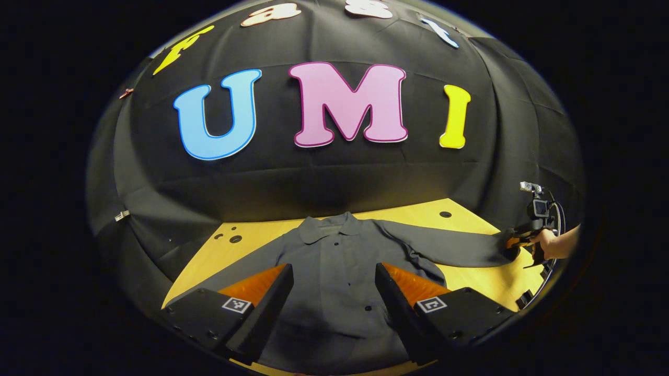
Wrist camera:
> If I'm looking through this camera, how far away is the spot at pixel column 377, row 175? Roughly is fine.
55 cm.
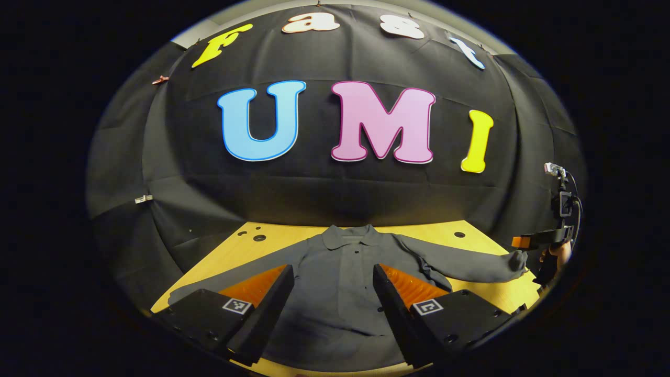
> If I'm looking through this camera, how far away is the spot at pixel column 311, row 173? Roughly is fine.
56 cm.
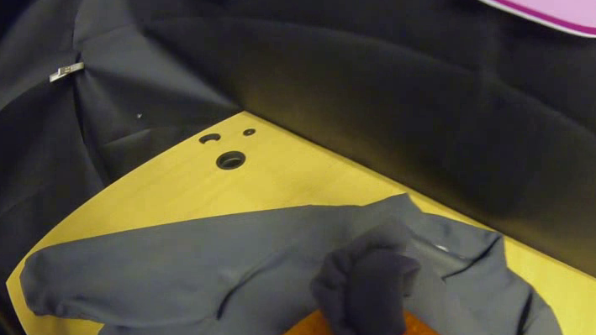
> If I'm looking through this camera, how far away is the spot at pixel column 439, row 250? Roughly is fine.
31 cm.
